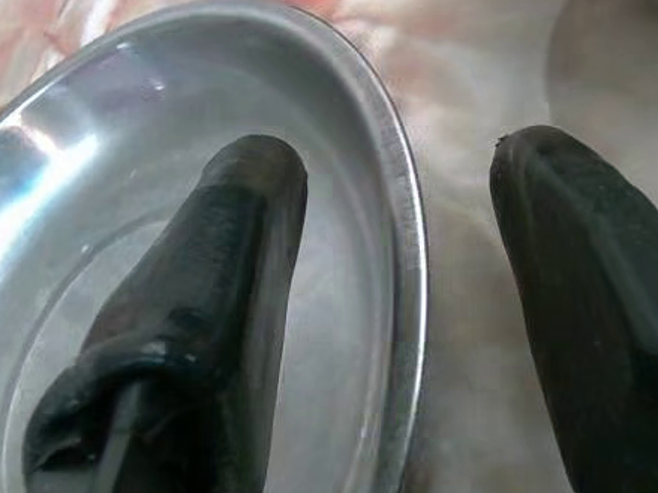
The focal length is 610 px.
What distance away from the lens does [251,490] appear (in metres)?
0.07

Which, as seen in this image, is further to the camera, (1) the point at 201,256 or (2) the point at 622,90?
(2) the point at 622,90

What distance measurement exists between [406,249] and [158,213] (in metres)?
0.11

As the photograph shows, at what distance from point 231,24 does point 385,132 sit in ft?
0.25

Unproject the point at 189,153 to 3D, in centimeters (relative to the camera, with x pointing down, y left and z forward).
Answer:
(-2.8, 4.1, 18.3)

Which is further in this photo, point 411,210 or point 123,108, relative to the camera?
point 123,108

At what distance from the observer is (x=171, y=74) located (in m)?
0.18

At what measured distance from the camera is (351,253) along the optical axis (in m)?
0.14

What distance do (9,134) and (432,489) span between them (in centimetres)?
17.3

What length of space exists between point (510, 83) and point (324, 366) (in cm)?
7.5

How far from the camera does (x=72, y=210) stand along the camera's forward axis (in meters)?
0.20

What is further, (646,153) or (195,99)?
(195,99)

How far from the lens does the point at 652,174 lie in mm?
107

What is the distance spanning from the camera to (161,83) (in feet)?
0.61

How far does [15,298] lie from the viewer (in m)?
0.19

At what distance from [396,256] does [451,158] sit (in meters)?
0.05

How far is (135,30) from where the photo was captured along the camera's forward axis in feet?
0.60

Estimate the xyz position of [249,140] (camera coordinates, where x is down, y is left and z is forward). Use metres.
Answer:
(-0.018, 0.013, 0.102)

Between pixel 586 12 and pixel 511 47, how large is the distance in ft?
0.06

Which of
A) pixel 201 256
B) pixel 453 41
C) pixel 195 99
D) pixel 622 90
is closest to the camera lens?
pixel 201 256

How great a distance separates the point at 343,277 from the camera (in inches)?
5.28

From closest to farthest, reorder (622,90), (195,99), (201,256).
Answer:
(201,256) < (622,90) < (195,99)

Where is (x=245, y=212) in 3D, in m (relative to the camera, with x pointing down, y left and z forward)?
(-0.004, 0.010, 0.071)
